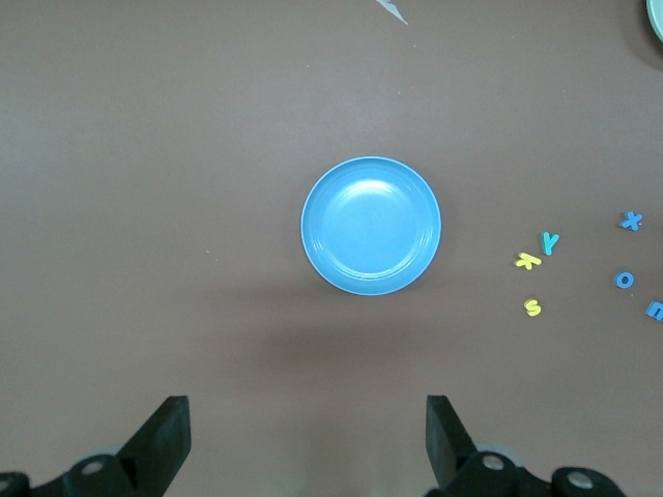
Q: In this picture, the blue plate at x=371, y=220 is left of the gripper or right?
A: right
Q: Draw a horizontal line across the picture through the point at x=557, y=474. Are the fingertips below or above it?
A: above
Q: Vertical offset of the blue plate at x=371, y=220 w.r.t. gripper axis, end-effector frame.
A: up 7.3 cm
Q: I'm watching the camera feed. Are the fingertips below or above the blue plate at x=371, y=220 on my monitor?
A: below
